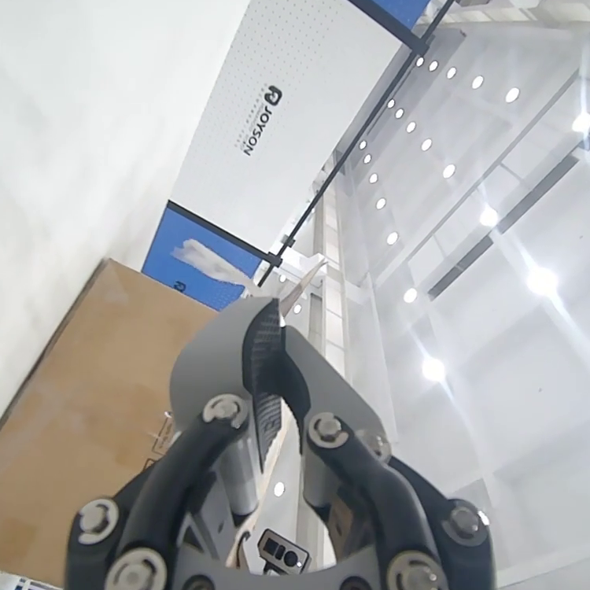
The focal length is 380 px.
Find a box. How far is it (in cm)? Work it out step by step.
Position in the image: (87, 420)
Endpoints: (0, 568), (172, 290)
Span in the image = sqrt((172 - 0)**2 + (568 - 290)**2) = 327 px
Physical span ~ 22.9 cm
Depth = focal length * physical span / span in the image = 380 * 22.9 / 327 = 26.6 cm
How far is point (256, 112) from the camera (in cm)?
210.0
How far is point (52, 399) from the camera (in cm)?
25.6
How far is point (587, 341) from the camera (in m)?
4.410
